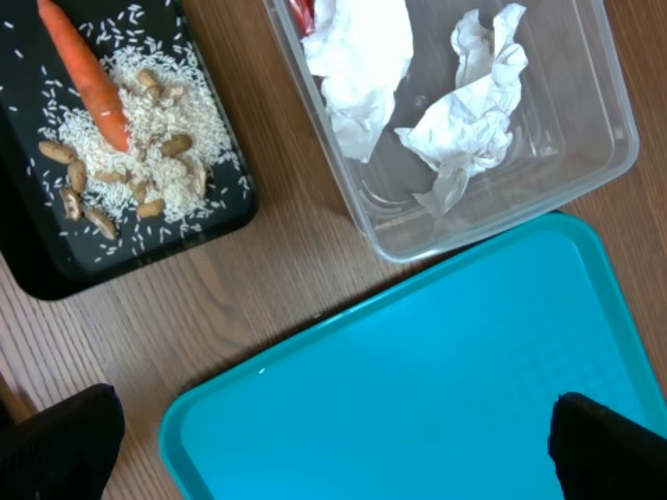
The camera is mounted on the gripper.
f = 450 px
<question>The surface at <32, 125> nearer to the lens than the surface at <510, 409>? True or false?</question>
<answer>true</answer>
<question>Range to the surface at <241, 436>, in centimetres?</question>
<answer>38.9 cm</answer>
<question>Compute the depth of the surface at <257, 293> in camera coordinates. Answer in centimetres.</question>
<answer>37.7 cm</answer>
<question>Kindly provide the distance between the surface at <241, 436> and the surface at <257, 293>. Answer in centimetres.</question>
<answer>12.7 cm</answer>
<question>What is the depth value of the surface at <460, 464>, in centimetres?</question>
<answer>41.1 cm</answer>
